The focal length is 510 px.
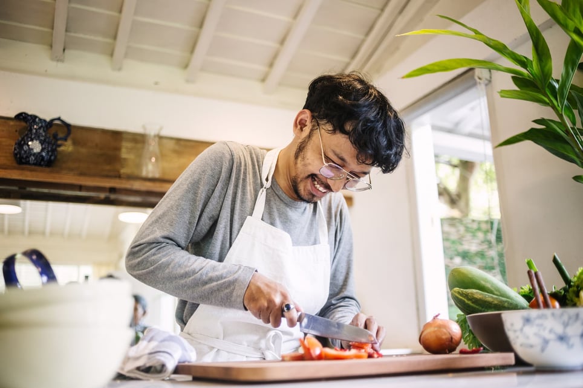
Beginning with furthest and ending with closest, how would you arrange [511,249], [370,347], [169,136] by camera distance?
[169,136] > [511,249] > [370,347]

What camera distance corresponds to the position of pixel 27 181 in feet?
9.04

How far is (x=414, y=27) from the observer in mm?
3002

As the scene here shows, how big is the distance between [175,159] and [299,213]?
65.1 inches

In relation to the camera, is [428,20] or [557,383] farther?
[428,20]

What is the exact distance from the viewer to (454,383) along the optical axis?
0.76m

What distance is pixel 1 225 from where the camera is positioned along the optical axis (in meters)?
2.86

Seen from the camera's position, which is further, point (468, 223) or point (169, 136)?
point (468, 223)

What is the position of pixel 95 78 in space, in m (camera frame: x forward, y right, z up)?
(3.15, -1.20, 0.71)

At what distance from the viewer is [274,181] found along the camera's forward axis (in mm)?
1762

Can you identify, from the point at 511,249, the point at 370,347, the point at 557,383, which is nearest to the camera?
the point at 557,383

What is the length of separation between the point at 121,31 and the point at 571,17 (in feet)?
7.62

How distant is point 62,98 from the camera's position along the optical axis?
3.04 metres

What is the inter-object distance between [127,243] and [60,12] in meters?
1.41

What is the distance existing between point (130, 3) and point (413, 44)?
162cm

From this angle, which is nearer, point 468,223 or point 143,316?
point 143,316

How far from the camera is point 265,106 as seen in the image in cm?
356

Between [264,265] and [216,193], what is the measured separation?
0.92 ft

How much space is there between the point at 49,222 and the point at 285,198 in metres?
1.93

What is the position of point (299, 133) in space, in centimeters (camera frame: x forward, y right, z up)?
(172, 3, 20)

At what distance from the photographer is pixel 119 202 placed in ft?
10.2

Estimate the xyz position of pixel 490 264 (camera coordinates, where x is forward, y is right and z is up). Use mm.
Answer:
(4277, 1655, -587)

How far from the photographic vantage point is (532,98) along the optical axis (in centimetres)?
161
